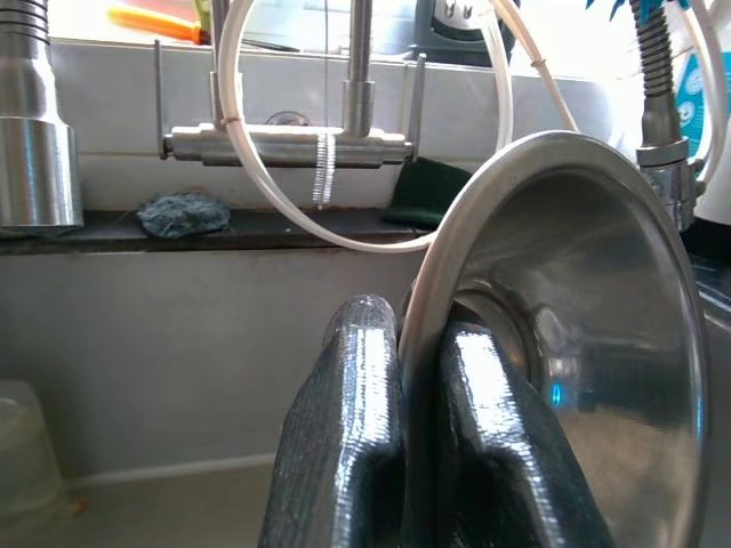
distance camera the point at (x=193, y=268)
Report lengths in mm.
approx. 344 mm

does the point at (x=619, y=160) exceed 200 mm in distance from the camera
Yes or no?
no

For this image, determine the depth of the point at (x=528, y=349). Report lengths in mm.
approx. 158 mm

From where the camera sits, does the point at (x=377, y=311) lie nearer than the point at (x=503, y=320)? Yes or no?
yes

